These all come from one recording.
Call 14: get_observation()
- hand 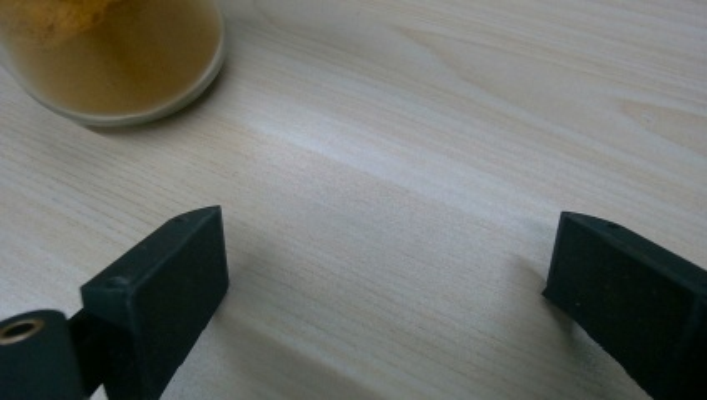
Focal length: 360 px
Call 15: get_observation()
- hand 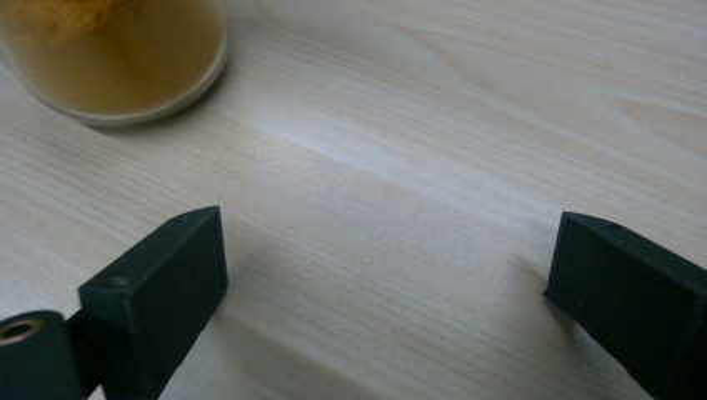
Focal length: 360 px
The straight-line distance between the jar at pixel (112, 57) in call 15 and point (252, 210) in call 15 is 3.0 inches.
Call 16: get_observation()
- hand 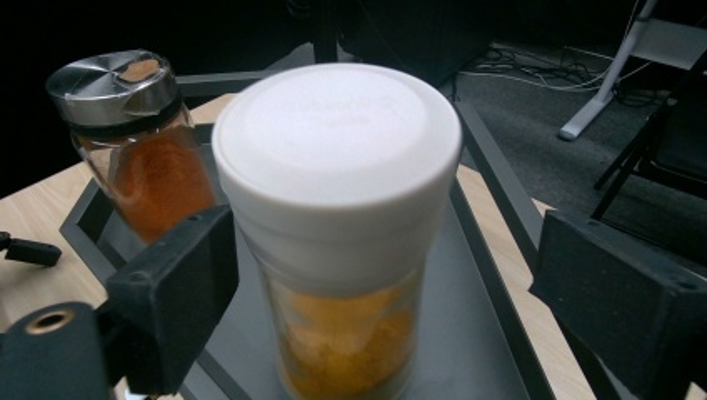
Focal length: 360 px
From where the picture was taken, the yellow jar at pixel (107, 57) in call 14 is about 5.1 inches away.
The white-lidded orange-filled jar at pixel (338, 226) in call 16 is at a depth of 2.8 inches.
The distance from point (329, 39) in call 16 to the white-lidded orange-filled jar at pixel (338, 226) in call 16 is 56.6 inches.
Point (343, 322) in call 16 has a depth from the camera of 4.0 inches.
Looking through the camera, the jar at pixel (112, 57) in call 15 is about 5.1 inches away.
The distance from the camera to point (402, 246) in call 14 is 5.5 inches.
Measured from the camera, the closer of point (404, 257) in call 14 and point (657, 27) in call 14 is point (404, 257) in call 14.
